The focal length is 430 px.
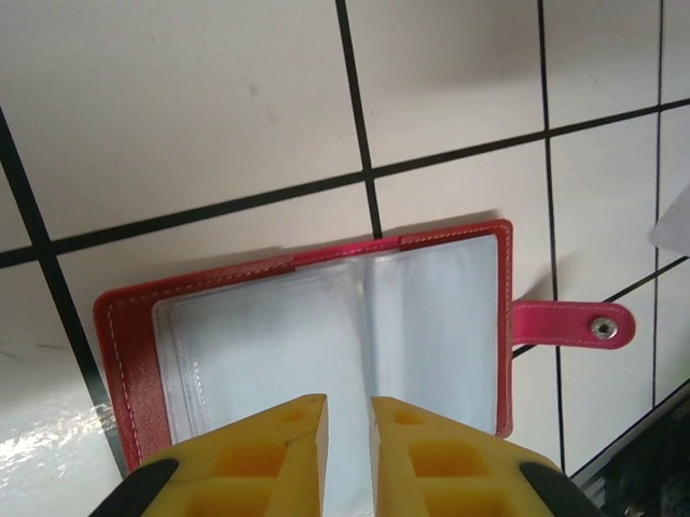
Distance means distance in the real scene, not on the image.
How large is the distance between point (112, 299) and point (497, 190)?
153 millimetres

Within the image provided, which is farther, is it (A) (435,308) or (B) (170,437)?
(A) (435,308)

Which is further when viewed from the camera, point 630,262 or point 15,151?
point 630,262

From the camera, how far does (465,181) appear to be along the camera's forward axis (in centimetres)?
17.4

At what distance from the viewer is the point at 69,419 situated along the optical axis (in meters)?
0.116

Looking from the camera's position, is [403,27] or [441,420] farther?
[403,27]

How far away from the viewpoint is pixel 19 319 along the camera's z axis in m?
0.107

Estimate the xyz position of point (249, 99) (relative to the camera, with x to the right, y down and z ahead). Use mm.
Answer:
(-28, -48, 127)

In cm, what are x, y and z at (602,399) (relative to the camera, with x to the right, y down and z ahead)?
(15.7, 8.4, 25.6)

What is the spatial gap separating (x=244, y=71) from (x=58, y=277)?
3.02 inches

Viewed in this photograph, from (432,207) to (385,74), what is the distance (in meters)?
0.052

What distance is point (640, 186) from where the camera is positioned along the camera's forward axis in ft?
0.792

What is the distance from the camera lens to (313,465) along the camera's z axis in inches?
2.51

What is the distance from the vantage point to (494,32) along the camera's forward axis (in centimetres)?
17.1

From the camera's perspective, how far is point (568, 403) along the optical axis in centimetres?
23.8

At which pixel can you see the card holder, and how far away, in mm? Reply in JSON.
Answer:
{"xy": [322, 324], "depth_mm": 140}

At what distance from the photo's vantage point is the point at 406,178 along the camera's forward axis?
16.0cm

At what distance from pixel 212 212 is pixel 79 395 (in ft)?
0.205
